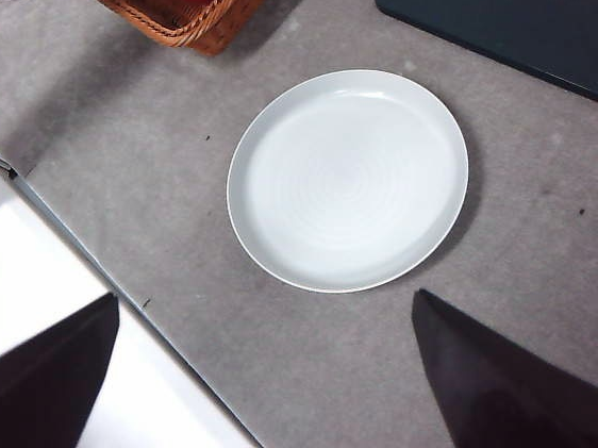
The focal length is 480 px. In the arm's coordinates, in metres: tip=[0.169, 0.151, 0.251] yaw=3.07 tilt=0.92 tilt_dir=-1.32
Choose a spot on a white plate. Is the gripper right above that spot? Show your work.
White plate: at (348, 179)
Spot straight below the gripper: (402, 392)
Gap right in the image ≈ -0.020 m
Gap up in the image ≈ 0.154 m
Image right, in the arm's axes = (cos(yaw), sin(yaw)) = (cos(3.07), sin(3.07)) = (-0.997, 0.072)
Image up, in the arm's axes = (-sin(yaw), cos(yaw)) = (-0.072, -0.997)
Move = gap right × image right + gap up × image up = -0.020 × (-0.997, 0.072) + 0.154 × (-0.072, -0.997) = (0.009, -0.155) m
New position = tip + move = (0.169, 0.151) + (0.009, -0.155) = (0.178, -0.004) m
Length of the move = √(0.009² + (-0.155)²) = 0.155 m
Lined up (within 0.02 m)? 0.155 ≥ 0.02, so no
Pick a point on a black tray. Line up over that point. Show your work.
Black tray: at (514, 0)
Spot straight below the gripper: (402, 392)
Gap right in the image ≈ 0.126 m
Gap up in the image ≈ 0.285 m
Image right, in the arm's axes = (cos(yaw), sin(yaw)) = (cos(3.07), sin(3.07)) = (-0.997, 0.072)
Image up, in the arm's axes = (-sin(yaw), cos(yaw)) = (-0.072, -0.997)
Move = gap right × image right + gap up × image up = 0.126 × (-0.997, 0.072) + 0.285 × (-0.072, -0.997) = (-0.146, -0.275) m
New position = tip + move = (0.169, 0.151) + (-0.146, -0.275) = (0.023, -0.124) m
Length of the move = √((-0.146)² + (-0.275)²) = 0.311 m
Lined up before moving (within 0.02 m)? 0.311 ≥ 0.02, so no
